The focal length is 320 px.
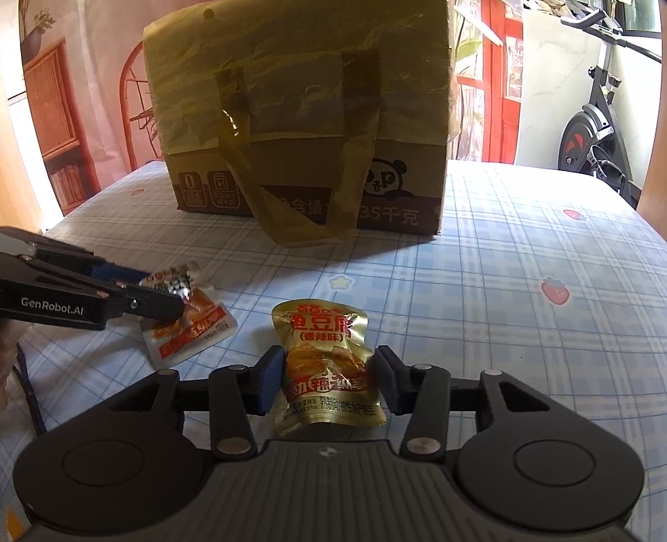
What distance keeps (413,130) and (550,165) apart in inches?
63.18

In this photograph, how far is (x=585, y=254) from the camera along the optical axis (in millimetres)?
227

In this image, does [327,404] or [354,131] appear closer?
[327,404]

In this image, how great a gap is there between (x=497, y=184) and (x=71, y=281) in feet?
1.377

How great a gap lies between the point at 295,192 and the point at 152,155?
0.567 m

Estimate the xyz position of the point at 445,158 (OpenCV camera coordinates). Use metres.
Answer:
(0.083, -0.083, 0.219)

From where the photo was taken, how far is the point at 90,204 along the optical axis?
0.445 m

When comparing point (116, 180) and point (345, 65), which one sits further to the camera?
point (116, 180)

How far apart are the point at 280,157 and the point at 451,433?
0.236 m

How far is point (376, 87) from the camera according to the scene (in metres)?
0.200

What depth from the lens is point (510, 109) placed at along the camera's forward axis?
1.864ft

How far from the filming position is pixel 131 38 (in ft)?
1.483

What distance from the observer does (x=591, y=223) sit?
0.268 meters

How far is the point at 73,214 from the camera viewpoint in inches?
16.58

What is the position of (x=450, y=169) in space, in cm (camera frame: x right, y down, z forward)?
(15.8, -13.7, 40.0)

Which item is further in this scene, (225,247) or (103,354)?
(225,247)

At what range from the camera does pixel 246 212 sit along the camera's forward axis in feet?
1.036

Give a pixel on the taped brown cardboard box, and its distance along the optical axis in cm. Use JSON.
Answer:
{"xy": [305, 116], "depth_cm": 23.0}
